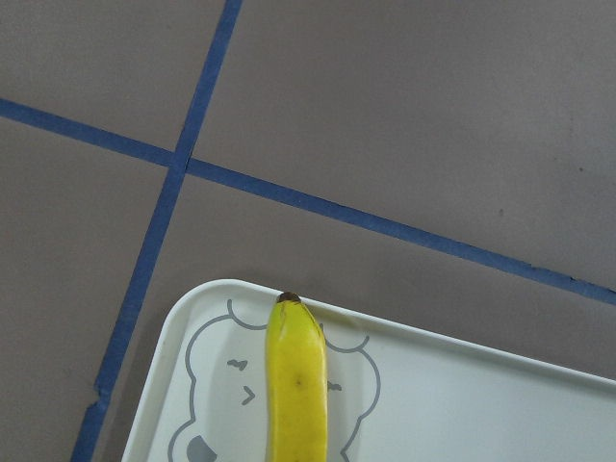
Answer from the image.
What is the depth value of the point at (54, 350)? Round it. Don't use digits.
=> Twenty-four centimetres
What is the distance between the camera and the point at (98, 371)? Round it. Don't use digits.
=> Twenty-four centimetres
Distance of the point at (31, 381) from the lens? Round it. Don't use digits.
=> Twenty-three centimetres
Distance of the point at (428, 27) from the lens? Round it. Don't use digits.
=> Thirty centimetres
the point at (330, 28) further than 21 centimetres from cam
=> Yes
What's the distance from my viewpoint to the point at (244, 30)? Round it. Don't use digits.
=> Twenty-eight centimetres
